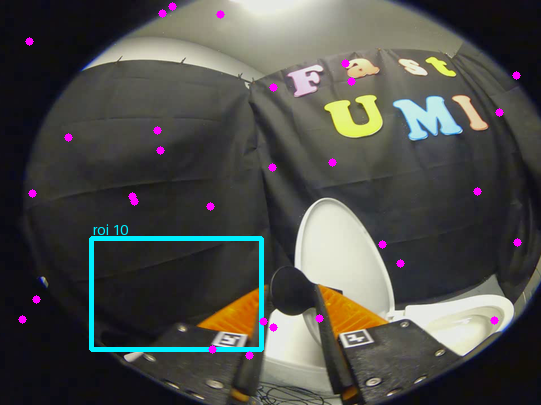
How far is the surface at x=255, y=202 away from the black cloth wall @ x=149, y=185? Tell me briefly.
~58.8cm
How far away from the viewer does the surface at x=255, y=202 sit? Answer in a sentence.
That's 106.0cm.
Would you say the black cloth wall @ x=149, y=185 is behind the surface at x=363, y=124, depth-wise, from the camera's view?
no
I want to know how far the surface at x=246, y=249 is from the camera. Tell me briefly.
Looks like 95.2cm.
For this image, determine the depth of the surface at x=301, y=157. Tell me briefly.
Close to 101.7cm.
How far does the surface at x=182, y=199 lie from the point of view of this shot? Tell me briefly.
Somewhere near 77.3cm.
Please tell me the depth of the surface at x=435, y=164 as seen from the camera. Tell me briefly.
Depth: 65.3cm.
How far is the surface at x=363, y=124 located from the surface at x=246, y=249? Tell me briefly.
Somewhere around 101.3cm.
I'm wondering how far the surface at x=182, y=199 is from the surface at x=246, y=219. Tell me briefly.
approx 37.0cm
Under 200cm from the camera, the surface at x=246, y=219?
yes
